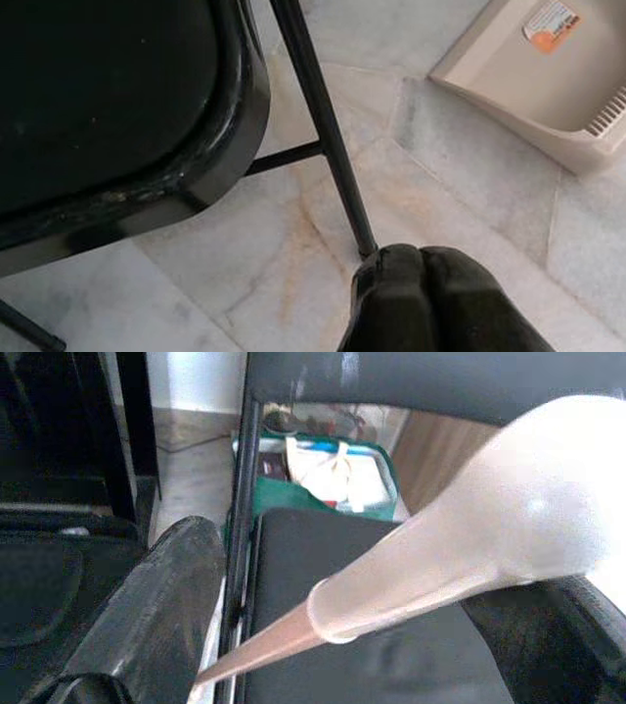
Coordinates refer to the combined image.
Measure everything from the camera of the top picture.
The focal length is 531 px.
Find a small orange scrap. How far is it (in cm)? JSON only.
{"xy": [551, 24], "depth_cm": 64.2}
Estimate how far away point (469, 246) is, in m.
0.628
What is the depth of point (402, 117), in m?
0.655
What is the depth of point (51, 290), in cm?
65.7
